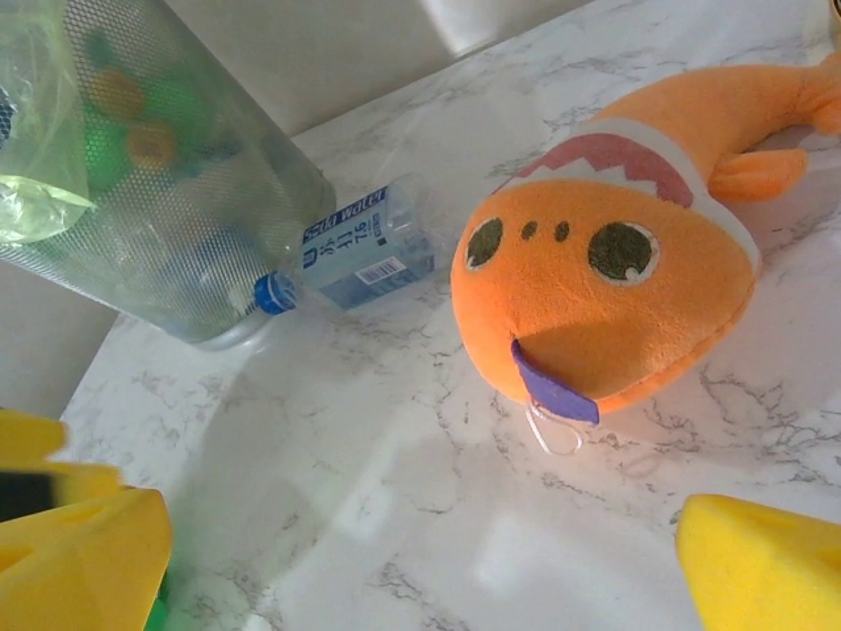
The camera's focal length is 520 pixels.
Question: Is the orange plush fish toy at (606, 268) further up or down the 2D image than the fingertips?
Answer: In the 2D image, the orange plush fish toy at (606, 268) appears further up.

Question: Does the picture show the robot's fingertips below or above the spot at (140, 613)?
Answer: The robot's fingertips appear above the spot at (140, 613) in the picture.

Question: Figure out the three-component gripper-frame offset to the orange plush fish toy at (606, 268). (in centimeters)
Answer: About 6.2 cm to the right, 1.4 cm up and 9.8 cm forward.

